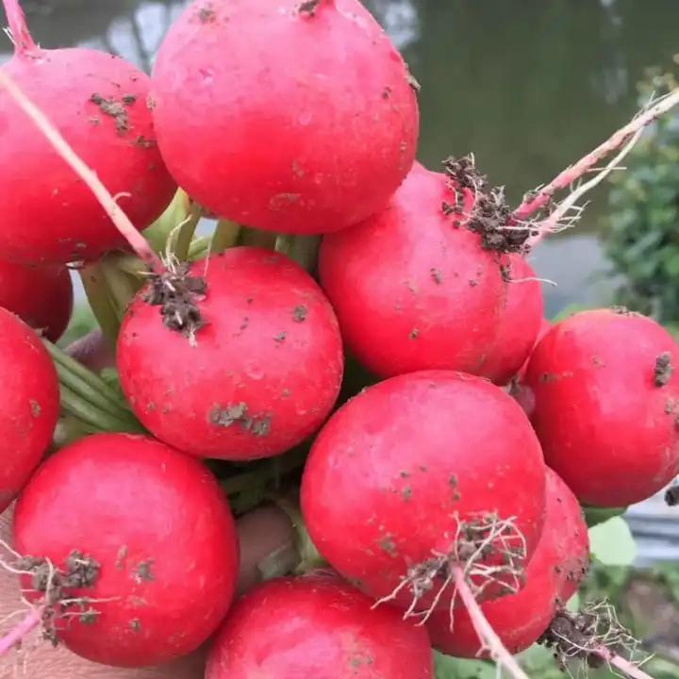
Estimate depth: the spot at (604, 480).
24.4 cm
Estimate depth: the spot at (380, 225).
21.6 cm
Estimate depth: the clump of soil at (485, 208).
21.7 cm
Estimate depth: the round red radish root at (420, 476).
19.8 cm
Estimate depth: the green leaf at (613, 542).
38.7 cm
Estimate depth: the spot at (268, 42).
19.5 cm
